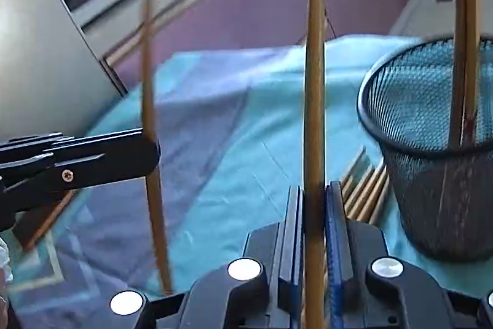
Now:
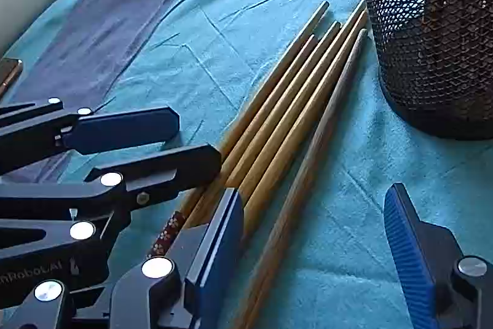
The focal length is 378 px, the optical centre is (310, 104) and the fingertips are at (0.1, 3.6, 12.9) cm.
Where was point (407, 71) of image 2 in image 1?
[414, 221]
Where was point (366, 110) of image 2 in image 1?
[390, 240]
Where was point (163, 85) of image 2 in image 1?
[235, 208]
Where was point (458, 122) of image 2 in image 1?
[450, 252]
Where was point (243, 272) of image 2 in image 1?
out of view
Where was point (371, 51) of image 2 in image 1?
[394, 198]
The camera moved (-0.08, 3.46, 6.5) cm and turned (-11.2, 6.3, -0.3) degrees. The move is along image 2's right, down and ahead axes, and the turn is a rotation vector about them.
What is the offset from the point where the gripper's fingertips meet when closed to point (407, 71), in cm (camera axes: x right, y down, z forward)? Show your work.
Match in image 1: (414, 221)
Lens distortion: too large to triangulate
Estimated depth ~ 12.5 cm
Right of the camera = (x - centre x) * depth / focal length = (407 - 310) * 12.5 / 378 = 3.2 cm
Down from the camera = (y - centre y) * depth / focal length = (71 - 104) * 12.5 / 378 = -1.1 cm
From the fingertips = (right, down, depth) - fingertips = (3.2, -1.1, 12.5) - (0.1, 3.6, 12.9) = (3.1, -4.7, -0.4) cm
Is that point where the fingertips would close? no
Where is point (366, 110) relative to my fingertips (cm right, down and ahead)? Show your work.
Match in image 1: (390, 240)
Lens distortion: too large to triangulate
Estimated depth ~ 15.0 cm
Right of the camera = (x - centre x) * depth / focal length = (366 - 310) * 15.0 / 378 = 2.2 cm
Down from the camera = (y - centre y) * depth / focal length = (110 - 104) * 15.0 / 378 = 0.2 cm
From the fingertips = (right, down, depth) - fingertips = (2.2, 0.2, 15.0) - (0.1, 3.6, 12.9) = (2.1, -3.4, 2.1) cm
Is that point where the fingertips would close? no
